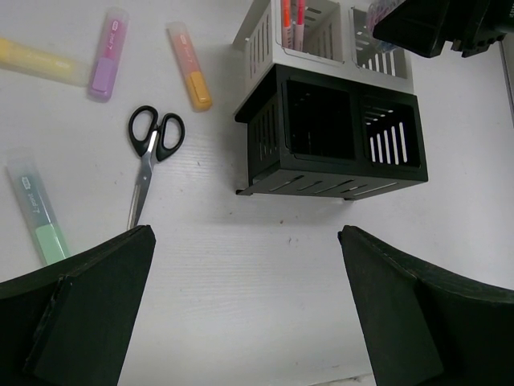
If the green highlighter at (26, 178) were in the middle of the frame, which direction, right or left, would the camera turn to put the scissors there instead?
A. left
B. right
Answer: B
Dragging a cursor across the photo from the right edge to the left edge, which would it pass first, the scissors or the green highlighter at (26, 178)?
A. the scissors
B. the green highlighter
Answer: A
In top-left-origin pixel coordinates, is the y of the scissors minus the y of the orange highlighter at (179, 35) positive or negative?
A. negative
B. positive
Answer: B
